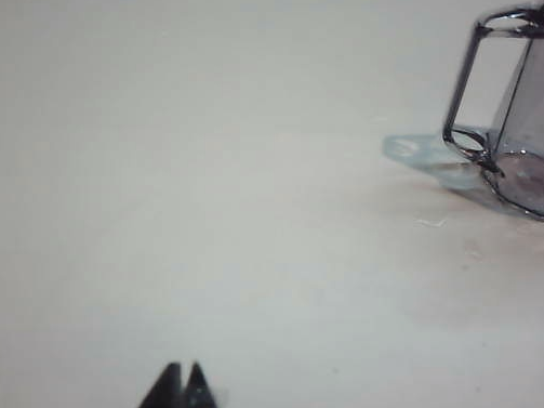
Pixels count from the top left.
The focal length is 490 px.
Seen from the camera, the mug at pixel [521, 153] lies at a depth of 267 mm.
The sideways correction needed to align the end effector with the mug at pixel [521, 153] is 164 mm to the right.
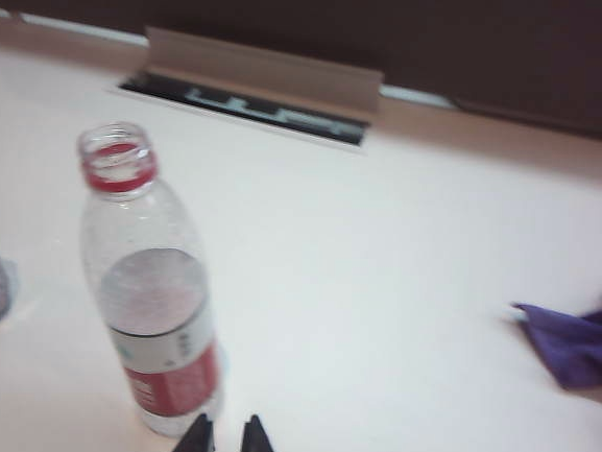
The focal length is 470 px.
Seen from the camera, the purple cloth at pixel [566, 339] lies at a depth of 386 mm.
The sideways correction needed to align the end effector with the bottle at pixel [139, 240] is 58 mm to the left.
